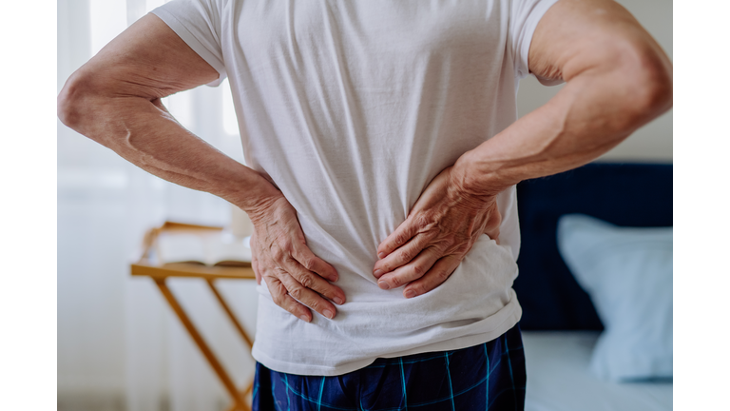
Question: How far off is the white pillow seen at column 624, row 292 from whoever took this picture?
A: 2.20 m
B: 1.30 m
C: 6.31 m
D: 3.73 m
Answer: B

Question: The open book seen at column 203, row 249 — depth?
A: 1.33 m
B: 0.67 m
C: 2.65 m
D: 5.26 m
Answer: A

